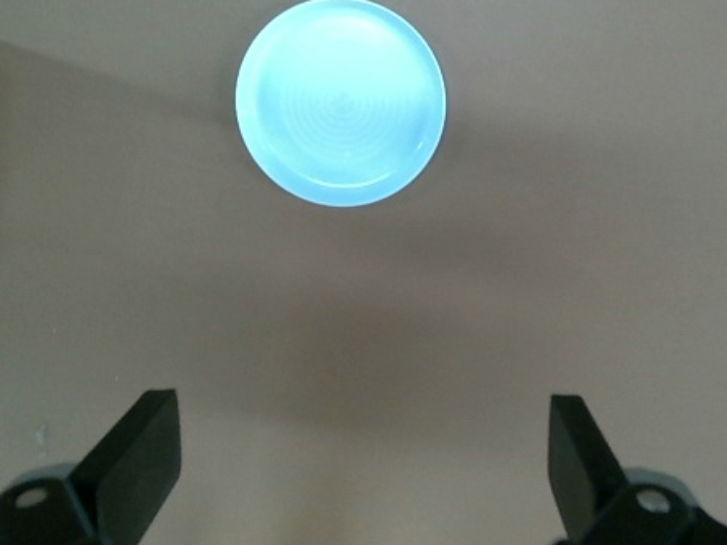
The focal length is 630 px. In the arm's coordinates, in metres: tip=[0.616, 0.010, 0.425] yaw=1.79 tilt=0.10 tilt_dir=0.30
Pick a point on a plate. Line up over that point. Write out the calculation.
Plate: at (340, 82)
Where the gripper would land: (391, 147)
Offset right in the picture ≈ -0.045 m
Offset up in the picture ≈ 0.060 m
Picture right, in the arm's axes = (cos(yaw), sin(yaw)) = (cos(1.79), sin(1.79)) = (-0.217, 0.976)
Picture up, in the arm's axes = (-sin(yaw), cos(yaw)) = (-0.976, -0.217)
Move = offset right × picture right + offset up × picture up = -0.045 × (-0.217, 0.976) + 0.060 × (-0.976, -0.217) = (-0.049, -0.057) m
New position = tip + move = (0.616, 0.010) + (-0.049, -0.057) = (0.567, -0.047) m
Length of the move = √((-0.049)² + (-0.057)²) = 0.075 m
Lined up before the move (within 0.02 m)? 0.075 ≥ 0.02, so no
